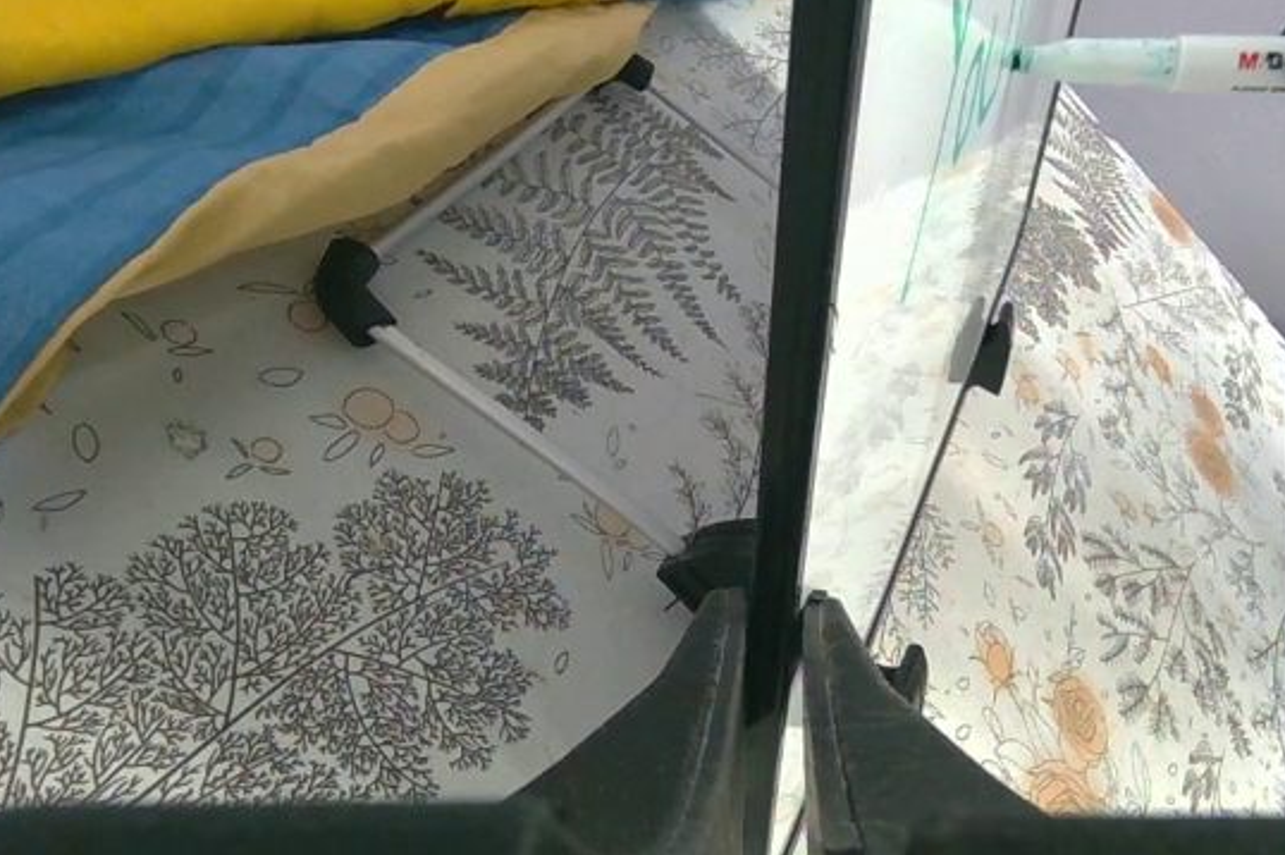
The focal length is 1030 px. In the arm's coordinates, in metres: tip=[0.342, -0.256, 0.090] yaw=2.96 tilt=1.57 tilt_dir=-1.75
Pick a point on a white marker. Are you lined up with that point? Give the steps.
White marker: at (1202, 63)
Going straight down, the gripper lands at: (780, 615)
Error right in the picture: about 0.044 m
Error up in the picture: about 0.103 m
Picture right, in the arm's axes = (cos(yaw), sin(yaw)) = (cos(2.96), sin(2.96)) = (-0.984, 0.181)
Picture up, in the arm's axes = (-sin(yaw), cos(yaw)) = (-0.181, -0.984)
Move = error right * picture right + error up * picture up = 0.044 * (-0.984, 0.181) + 0.103 * (-0.181, -0.984) = (-0.062, -0.093) m
Goal = tip + move = (0.342, -0.256) + (-0.062, -0.093) = (0.280, -0.349) m
Distance to move = sqrt((-0.062)^2 + (-0.093)^2) = 0.112 m
Lined up (within 0.02 m)? 0.112 >= 0.02, so no
